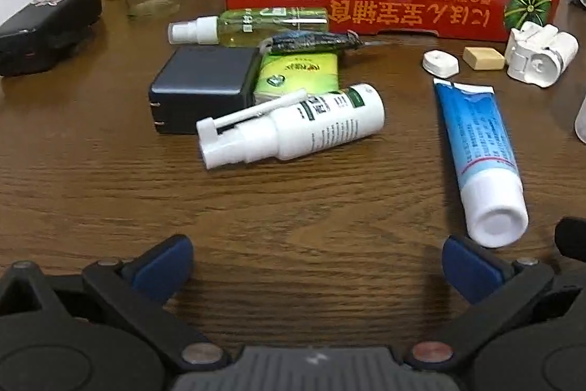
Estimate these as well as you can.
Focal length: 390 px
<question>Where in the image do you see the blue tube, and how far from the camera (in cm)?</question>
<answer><477, 151>, 17.9 cm</answer>
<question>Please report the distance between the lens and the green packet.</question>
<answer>~23.7 cm.</answer>
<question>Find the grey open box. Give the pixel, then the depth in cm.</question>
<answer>There isn't a grey open box in this view.</answer>
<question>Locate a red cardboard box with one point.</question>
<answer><391, 7></answer>
